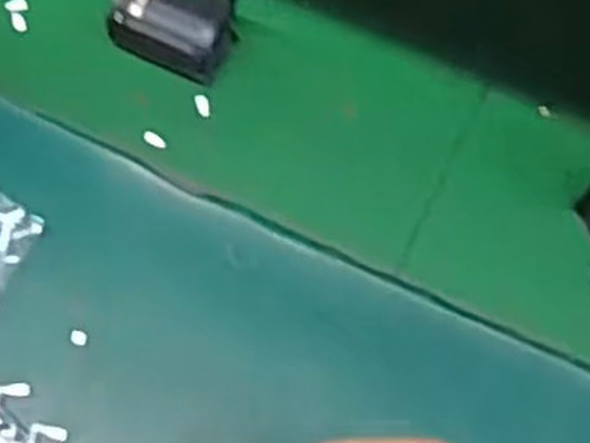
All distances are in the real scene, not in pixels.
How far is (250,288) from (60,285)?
9.7cm

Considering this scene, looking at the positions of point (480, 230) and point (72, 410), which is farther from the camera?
point (480, 230)

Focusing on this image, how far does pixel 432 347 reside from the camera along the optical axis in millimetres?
473

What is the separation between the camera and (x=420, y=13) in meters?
0.786

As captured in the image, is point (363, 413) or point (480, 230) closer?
point (363, 413)

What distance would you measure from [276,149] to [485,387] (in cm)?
17.4

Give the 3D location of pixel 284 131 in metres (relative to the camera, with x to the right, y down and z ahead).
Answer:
(-0.006, -0.051, 0.546)

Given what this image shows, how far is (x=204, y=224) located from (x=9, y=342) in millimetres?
115

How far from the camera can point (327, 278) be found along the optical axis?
485 mm

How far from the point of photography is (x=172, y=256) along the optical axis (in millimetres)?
493

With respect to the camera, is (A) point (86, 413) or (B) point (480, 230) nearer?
(A) point (86, 413)

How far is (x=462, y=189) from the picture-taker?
53.0cm

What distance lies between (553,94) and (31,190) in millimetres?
423

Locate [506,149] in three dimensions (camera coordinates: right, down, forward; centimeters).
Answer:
(11.4, -3.9, 53.7)

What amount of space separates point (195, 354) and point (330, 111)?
0.162 meters

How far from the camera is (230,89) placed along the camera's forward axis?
545mm

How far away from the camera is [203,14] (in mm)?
523

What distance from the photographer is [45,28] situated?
563 millimetres

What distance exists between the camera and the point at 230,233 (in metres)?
0.495

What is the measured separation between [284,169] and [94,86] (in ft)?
0.387

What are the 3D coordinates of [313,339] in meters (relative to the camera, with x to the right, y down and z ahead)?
(0.009, 0.058, 0.478)
